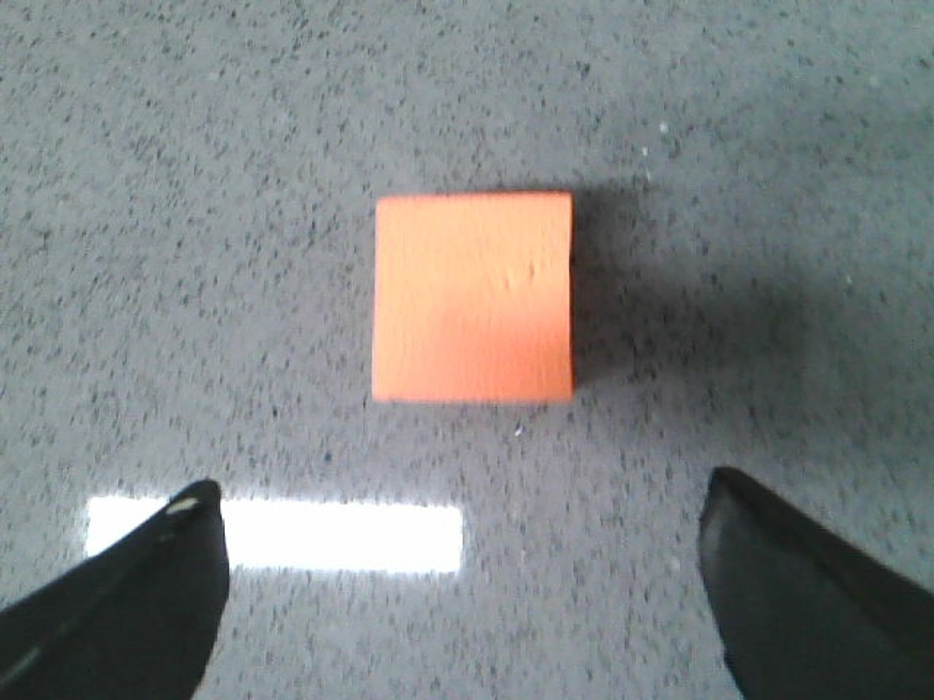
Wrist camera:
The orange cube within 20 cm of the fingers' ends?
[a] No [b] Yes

[b] Yes

